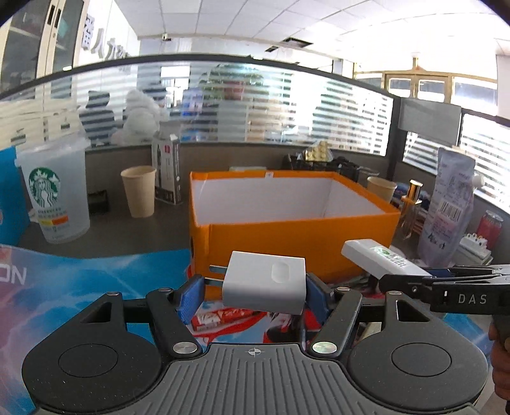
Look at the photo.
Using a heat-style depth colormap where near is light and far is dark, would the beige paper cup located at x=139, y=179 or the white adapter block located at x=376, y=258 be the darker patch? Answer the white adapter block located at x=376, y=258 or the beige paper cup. the beige paper cup
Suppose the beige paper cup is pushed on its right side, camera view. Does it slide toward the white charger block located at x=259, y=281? no
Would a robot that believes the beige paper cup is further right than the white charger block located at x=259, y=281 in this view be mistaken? yes
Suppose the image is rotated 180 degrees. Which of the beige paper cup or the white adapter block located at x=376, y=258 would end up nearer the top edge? the white adapter block
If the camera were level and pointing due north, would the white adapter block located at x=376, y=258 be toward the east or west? east
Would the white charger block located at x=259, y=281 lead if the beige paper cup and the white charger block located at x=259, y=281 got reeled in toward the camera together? yes
